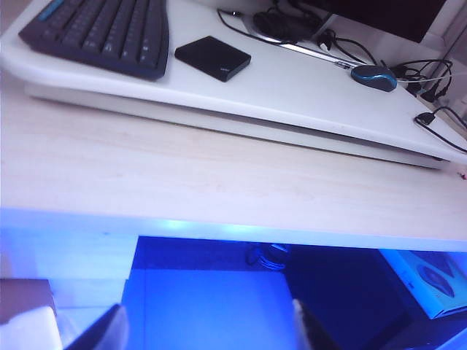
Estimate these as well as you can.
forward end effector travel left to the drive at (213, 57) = 43cm.
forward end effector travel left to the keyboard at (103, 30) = 35cm.
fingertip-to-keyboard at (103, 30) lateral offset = 15cm to the left.
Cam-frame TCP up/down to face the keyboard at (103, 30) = Up.
